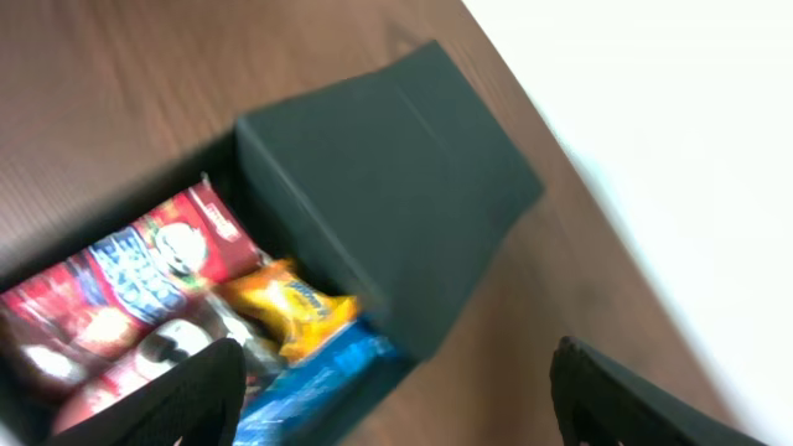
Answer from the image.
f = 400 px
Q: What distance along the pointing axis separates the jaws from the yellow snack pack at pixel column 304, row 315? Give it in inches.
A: 5.5in.
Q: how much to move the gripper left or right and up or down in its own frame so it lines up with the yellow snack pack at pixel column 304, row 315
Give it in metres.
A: Left by 0.058m, then down by 0.093m.
